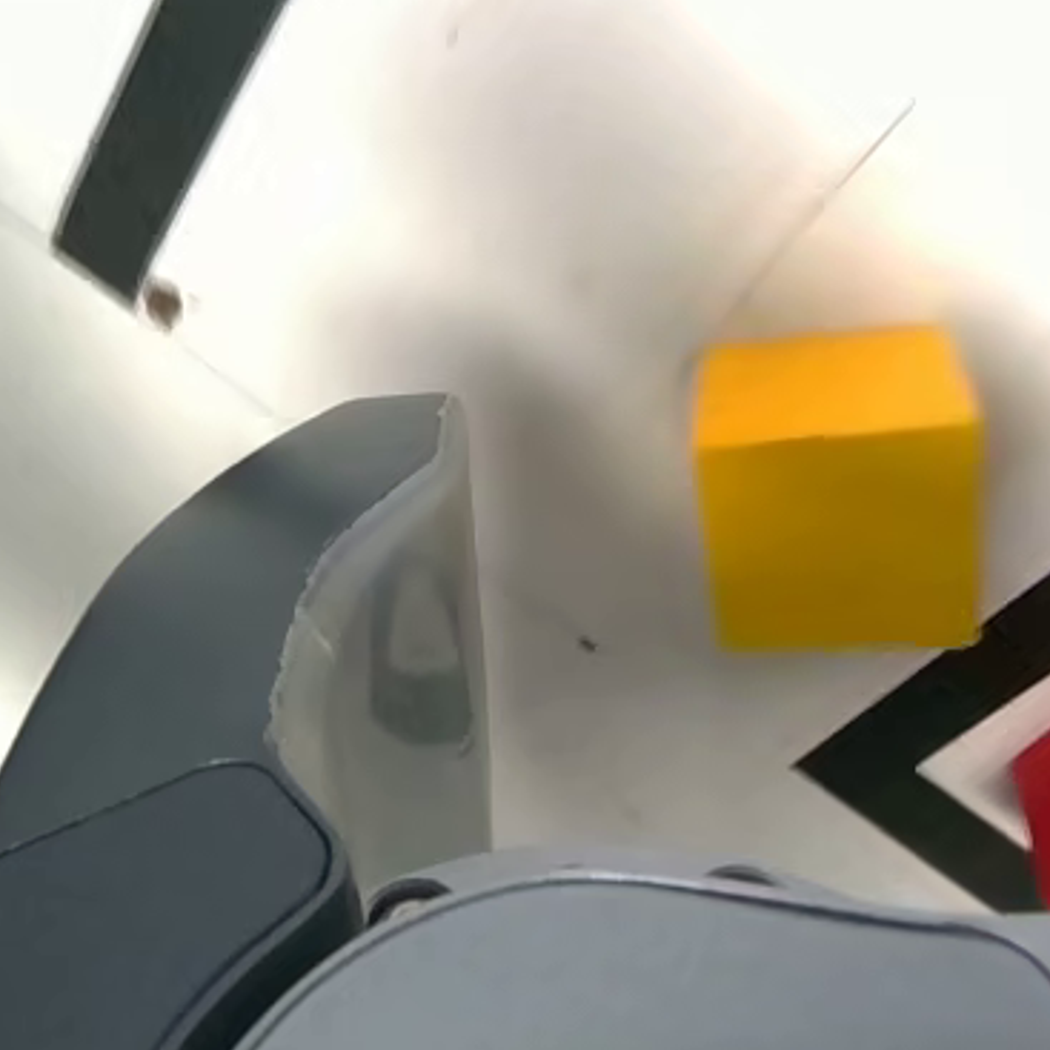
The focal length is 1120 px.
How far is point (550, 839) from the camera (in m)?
0.270
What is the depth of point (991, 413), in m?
0.194
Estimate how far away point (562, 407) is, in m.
0.212
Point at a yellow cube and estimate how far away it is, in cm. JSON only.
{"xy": [836, 439], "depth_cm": 16.0}
